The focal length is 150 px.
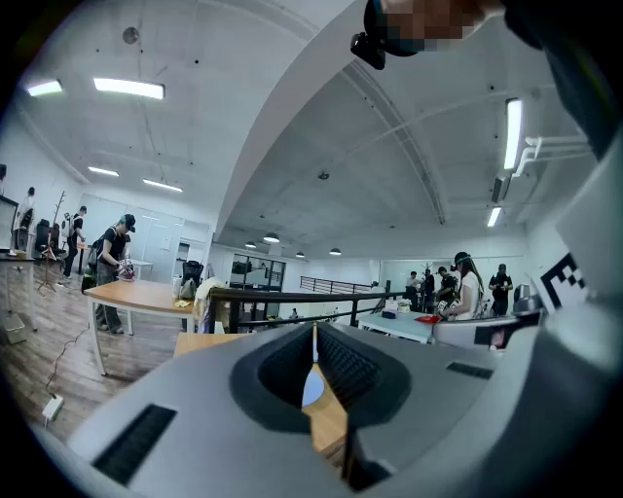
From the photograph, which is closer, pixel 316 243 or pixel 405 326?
pixel 405 326

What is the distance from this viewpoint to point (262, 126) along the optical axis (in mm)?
840

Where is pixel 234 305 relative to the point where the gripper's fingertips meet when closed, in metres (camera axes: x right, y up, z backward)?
(-0.536, -0.335, -0.792)

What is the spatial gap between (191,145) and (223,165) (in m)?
0.984

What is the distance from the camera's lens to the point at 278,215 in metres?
5.553

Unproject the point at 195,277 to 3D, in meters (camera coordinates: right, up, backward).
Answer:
(-2.776, -0.677, -2.943)

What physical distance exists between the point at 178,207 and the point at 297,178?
3960 millimetres

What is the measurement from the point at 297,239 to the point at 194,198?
15.411 feet

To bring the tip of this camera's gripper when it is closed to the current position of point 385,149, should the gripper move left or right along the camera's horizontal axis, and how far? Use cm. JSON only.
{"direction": "right", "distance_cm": 136.9}

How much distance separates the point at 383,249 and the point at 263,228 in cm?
522.2

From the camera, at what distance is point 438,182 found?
249.0cm

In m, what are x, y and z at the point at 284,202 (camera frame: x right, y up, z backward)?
(-0.892, 1.581, -4.768)

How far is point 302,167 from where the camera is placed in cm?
311.9

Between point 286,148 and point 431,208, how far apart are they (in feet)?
14.445

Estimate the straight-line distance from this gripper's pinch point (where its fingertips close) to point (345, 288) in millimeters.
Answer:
6564

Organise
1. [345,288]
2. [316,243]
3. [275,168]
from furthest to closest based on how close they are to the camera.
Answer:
[316,243]
[345,288]
[275,168]

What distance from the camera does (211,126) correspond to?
207.5 centimetres

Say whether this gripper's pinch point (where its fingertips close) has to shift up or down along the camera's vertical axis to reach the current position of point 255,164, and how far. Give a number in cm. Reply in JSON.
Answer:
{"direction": "up", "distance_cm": 88.2}

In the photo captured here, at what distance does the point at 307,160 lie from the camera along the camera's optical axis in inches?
112.80

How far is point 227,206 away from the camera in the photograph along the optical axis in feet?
7.674

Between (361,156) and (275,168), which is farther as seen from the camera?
(275,168)

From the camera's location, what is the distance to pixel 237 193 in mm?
1841

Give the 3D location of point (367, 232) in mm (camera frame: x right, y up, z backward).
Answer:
(2352, 694, -5872)

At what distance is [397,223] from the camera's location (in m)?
5.097

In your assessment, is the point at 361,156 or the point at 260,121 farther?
the point at 361,156

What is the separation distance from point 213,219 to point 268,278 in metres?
3.456

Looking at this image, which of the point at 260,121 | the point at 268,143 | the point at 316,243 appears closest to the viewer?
the point at 260,121
